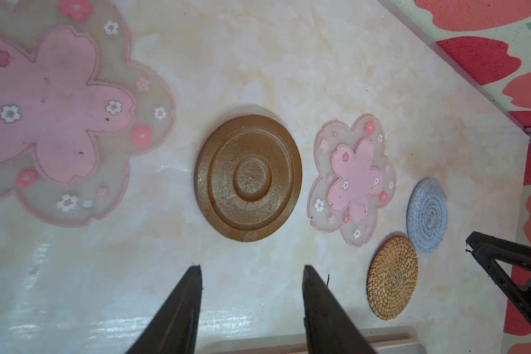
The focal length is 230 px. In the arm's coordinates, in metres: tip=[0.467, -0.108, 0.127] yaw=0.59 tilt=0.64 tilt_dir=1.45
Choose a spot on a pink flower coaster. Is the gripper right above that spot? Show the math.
Pink flower coaster: pixel (355, 187)
Spot straight below the gripper: (190, 209)
Gap right in the image: about 0.202 m
Gap up in the image: about 0.003 m
Image right, in the arm's axes = (cos(yaw), sin(yaw)) = (cos(0.59), sin(0.59)) = (0.831, 0.556)
Image up, in the arm's axes = (-sin(yaw), cos(yaw)) = (-0.556, 0.831)
Move = gap right * image right + gap up * image up = 0.202 * (0.831, 0.556) + 0.003 * (-0.556, 0.831) = (0.166, 0.115) m
Goal = tip + move = (0.467, -0.108) + (0.166, 0.115) = (0.633, 0.007) m
Distance to move = sqrt(0.166^2 + 0.115^2) = 0.202 m
Lined up (within 0.02 m)? 0.202 >= 0.02, so no
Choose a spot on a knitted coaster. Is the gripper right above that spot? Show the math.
Knitted coaster: pixel (427, 205)
Spot straight below the gripper: (190, 209)
Gap right in the image: about 0.359 m
Gap up in the image: about -0.036 m
Image right, in the arm's axes = (cos(yaw), sin(yaw)) = (cos(0.59), sin(0.59)) = (0.831, 0.556)
Image up, in the arm's axes = (-sin(yaw), cos(yaw)) = (-0.556, 0.831)
Move = gap right * image right + gap up * image up = 0.359 * (0.831, 0.556) + (-0.036) * (-0.556, 0.831) = (0.318, 0.170) m
Goal = tip + move = (0.467, -0.108) + (0.318, 0.170) = (0.785, 0.062) m
Distance to move = sqrt(0.318^2 + 0.170^2) = 0.361 m
Lined up (within 0.02 m)? 0.361 >= 0.02, so no
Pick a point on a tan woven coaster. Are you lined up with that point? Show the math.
Tan woven coaster: pixel (393, 269)
Spot straight below the gripper: (190, 209)
Gap right in the image: about 0.279 m
Gap up in the image: about -0.111 m
Image right, in the arm's axes = (cos(yaw), sin(yaw)) = (cos(0.59), sin(0.59)) = (0.831, 0.556)
Image up, in the arm's axes = (-sin(yaw), cos(yaw)) = (-0.556, 0.831)
Move = gap right * image right + gap up * image up = 0.279 * (0.831, 0.556) + (-0.111) * (-0.556, 0.831) = (0.294, 0.063) m
Goal = tip + move = (0.467, -0.108) + (0.294, 0.063) = (0.761, -0.045) m
Distance to move = sqrt(0.294^2 + 0.063^2) = 0.301 m
Lined up (within 0.02 m)? 0.301 >= 0.02, so no
